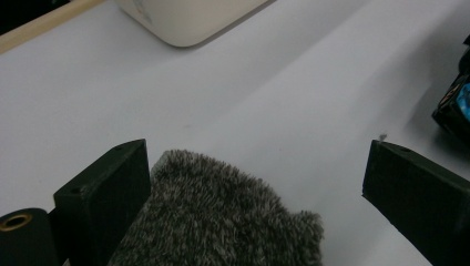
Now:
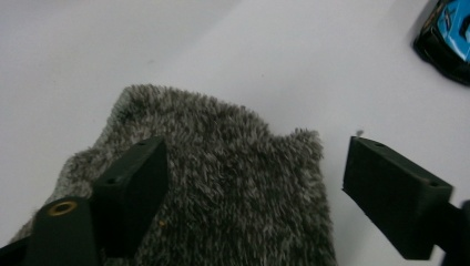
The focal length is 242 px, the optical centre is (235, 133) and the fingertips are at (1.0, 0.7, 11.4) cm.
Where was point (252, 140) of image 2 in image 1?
[265, 212]
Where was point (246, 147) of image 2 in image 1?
[259, 219]
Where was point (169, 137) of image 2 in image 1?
[195, 198]
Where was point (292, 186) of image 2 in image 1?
[294, 261]
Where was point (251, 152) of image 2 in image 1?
[262, 224]
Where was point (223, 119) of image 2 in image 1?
[242, 189]
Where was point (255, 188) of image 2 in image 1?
[263, 257]
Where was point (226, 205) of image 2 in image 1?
out of view
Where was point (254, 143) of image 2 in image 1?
[266, 216]
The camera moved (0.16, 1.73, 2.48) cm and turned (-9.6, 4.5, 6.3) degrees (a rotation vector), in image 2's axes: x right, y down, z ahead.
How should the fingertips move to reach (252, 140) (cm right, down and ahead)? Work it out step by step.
In image 1: (265, 212)
Lens distortion: small
With the camera's turn undone = (265, 212) rotated by (9.6, -4.5, -6.3) degrees = (251, 166)
Shift in y = 166 - 140 = 26 px
Pixels from centre = 166 - 133 = 33 px
Depth = (focal length * move down - pixels from centre * move ahead) / shift = (242 * 1.73 - 33 * 2.48) / 26 = (418.66 - 81.84) / 26 = 336.82 / 26 = 13.0 cm
Right of the camera = (x - centre x) * depth / focal length = (252 - 235) * 13.0 / 242 = 0.9 cm
Down from the camera = (y - centre y) * depth / focal length = (140 - 133) * 13.0 / 242 = 0.4 cm
From the fingertips = (right, down, depth) - fingertips = (0.9, 0.4, 13.0) - (1.0, 0.7, 11.4) = (-0.1, -0.3, 1.6) cm
Is that point where the fingertips would close? no
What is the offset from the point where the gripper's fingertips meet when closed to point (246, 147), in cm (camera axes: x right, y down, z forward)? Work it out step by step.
In image 1: (259, 219)
Lens distortion: small
With the camera's turn undone = (259, 219) rotated by (9.6, -4.5, -6.3) degrees = (246, 173)
Shift in y = 173 - 147 = 26 px
Pixels from centre = 173 - 133 = 40 px
Depth = (focal length * move down - pixels from centre * move ahead) / shift = (242 * 1.73 - 40 * 2.48) / 26 = (418.66 - 99.2) / 26 = 319.46 / 26 = 12.3 cm
Right of the camera = (x - centre x) * depth / focal length = (246 - 235) * 12.3 / 242 = 0.6 cm
Down from the camera = (y - centre y) * depth / focal length = (147 - 133) * 12.3 / 242 = 0.7 cm
From the fingertips = (right, down, depth) - fingertips = (0.6, 0.7, 12.3) - (1.0, 0.7, 11.4) = (-0.4, 0.0, 0.9) cm
Is that point where the fingertips would close? maybe
